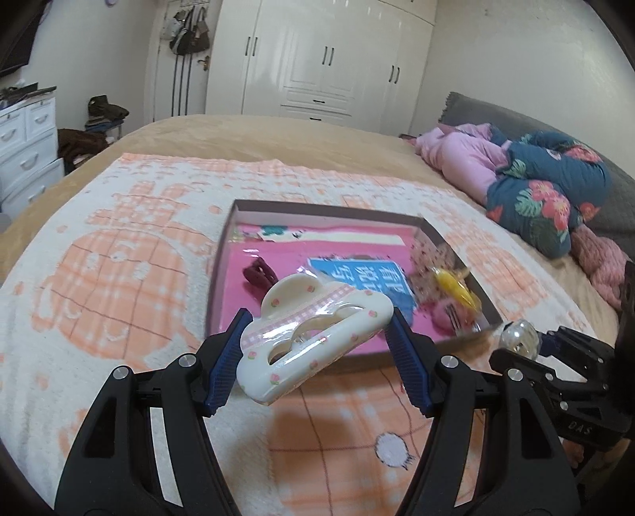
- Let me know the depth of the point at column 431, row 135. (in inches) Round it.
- 43 in
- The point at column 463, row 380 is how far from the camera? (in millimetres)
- 62 mm
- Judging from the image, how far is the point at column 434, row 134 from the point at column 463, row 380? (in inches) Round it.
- 53 in
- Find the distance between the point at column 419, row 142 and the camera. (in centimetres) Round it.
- 130 cm
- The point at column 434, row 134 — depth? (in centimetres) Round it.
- 109 cm
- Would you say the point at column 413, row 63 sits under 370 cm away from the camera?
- yes
